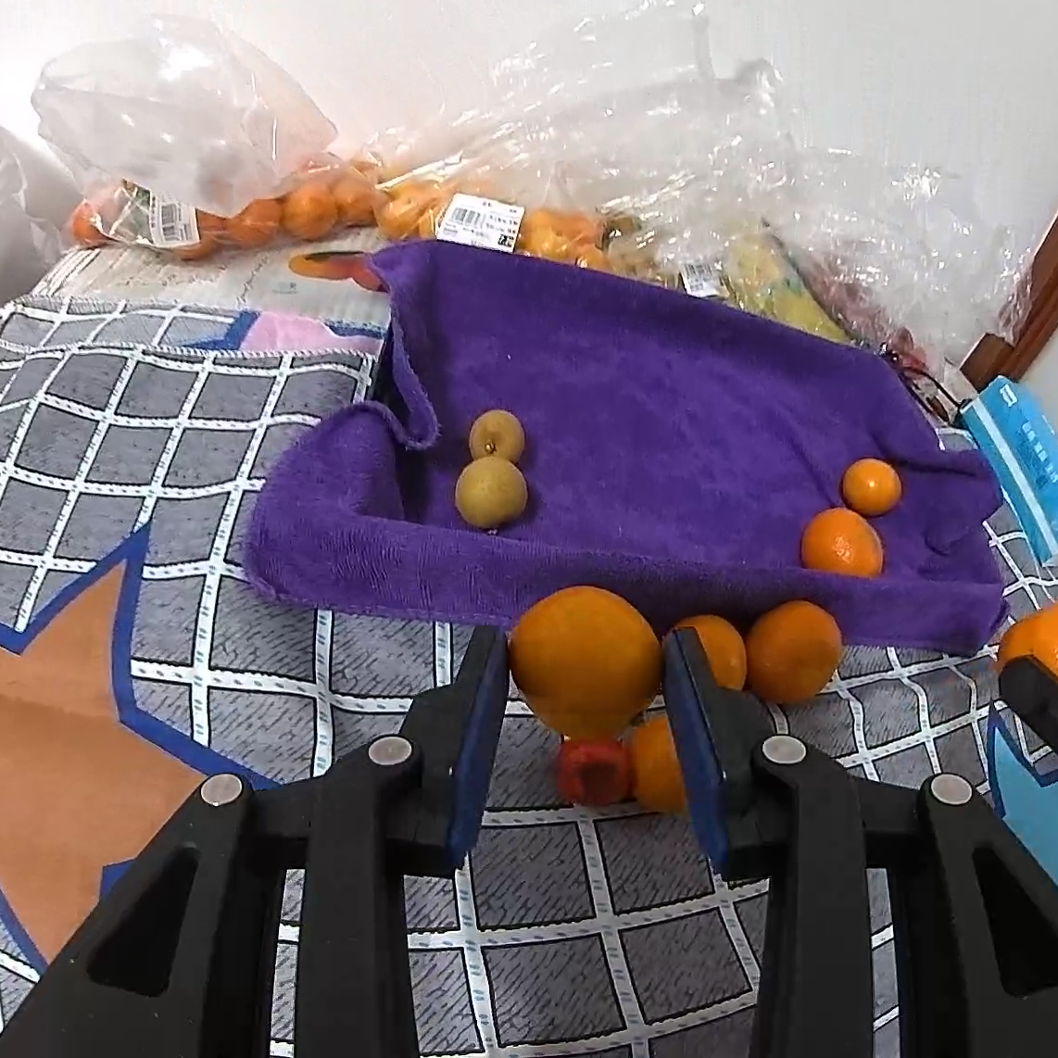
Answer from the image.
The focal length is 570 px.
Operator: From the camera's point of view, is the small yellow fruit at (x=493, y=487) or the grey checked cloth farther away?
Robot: The small yellow fruit.
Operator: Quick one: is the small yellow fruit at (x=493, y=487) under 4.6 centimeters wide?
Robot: Yes.
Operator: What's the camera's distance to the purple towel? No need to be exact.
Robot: 30 centimeters.
